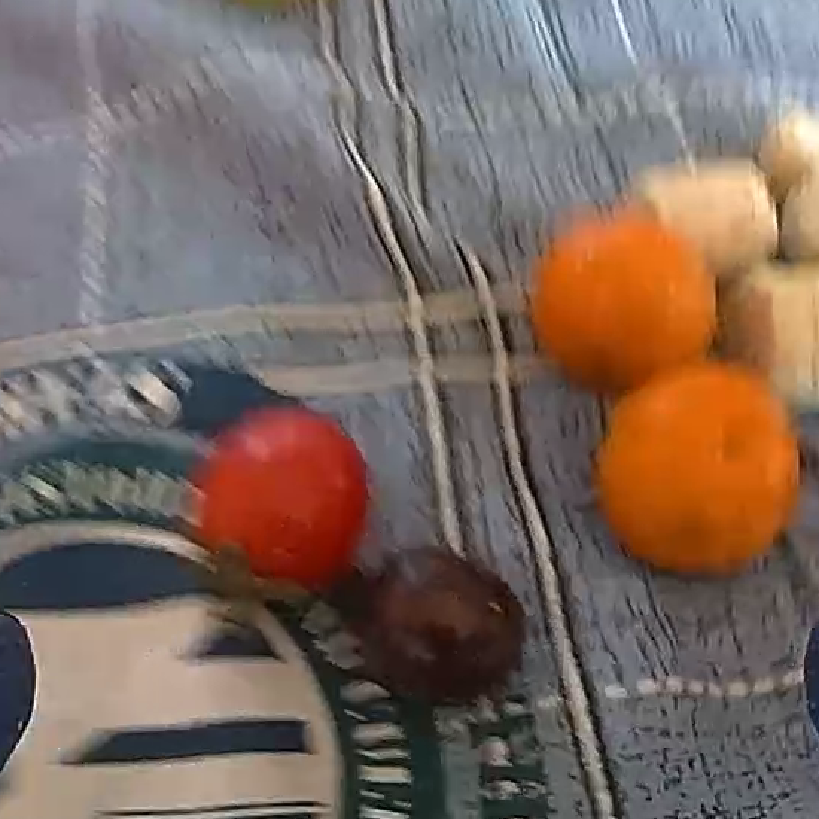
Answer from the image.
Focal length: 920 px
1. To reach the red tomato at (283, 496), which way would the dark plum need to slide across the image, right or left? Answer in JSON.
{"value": "left"}
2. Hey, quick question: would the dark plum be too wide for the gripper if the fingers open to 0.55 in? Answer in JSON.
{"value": true}
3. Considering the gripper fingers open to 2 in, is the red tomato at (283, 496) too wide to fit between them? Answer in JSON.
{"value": false}
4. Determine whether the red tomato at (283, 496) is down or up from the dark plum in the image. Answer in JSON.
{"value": "up"}
